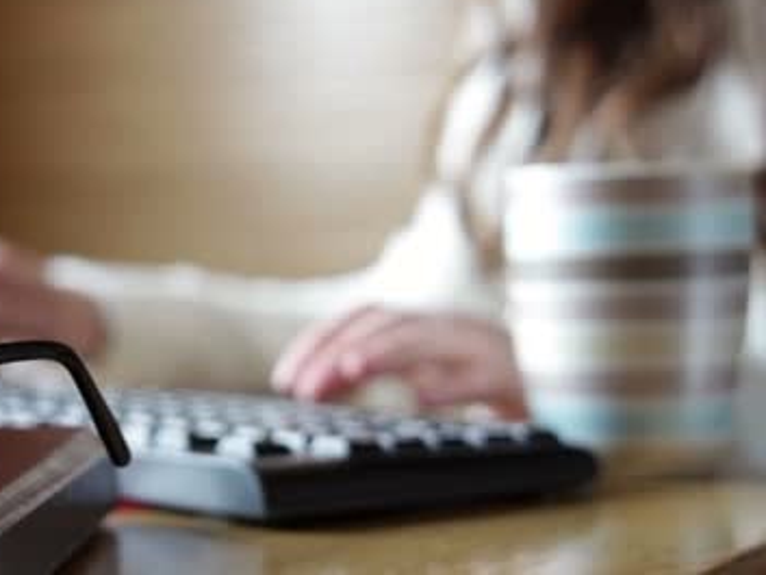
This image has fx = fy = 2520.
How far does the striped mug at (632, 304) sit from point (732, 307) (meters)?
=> 0.045
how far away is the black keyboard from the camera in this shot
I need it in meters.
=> 0.812
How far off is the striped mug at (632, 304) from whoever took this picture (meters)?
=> 0.912
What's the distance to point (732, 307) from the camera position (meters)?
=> 0.931
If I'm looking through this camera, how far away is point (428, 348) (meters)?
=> 1.017
